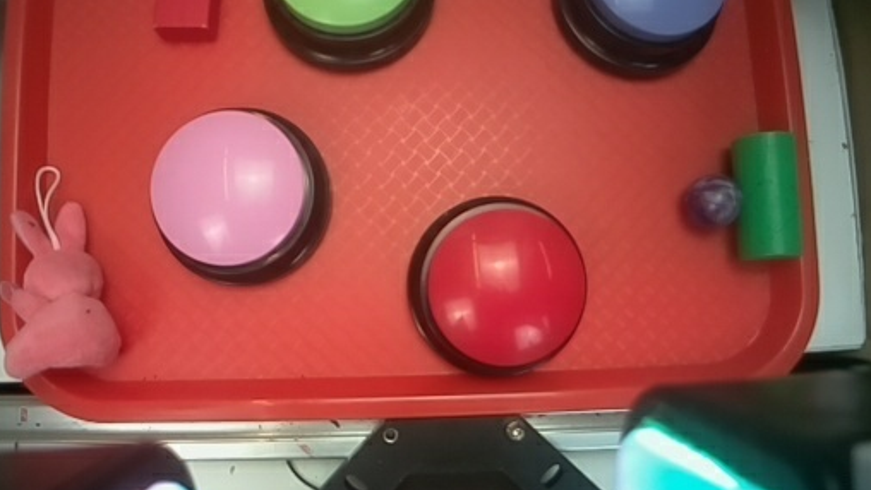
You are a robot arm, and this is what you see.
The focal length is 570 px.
Prompt: how far away is the ball from the camera in this shot
a. 52.7 cm b. 13.7 cm c. 26.9 cm d. 103.4 cm
Response: c. 26.9 cm

Prompt: In this image, is the ball narrower than 1.1 cm?
a. Yes b. No
Response: b. No

Prompt: Along the viewing direction, how far away is the cylinder?
a. 13.3 cm b. 26.6 cm
Response: b. 26.6 cm

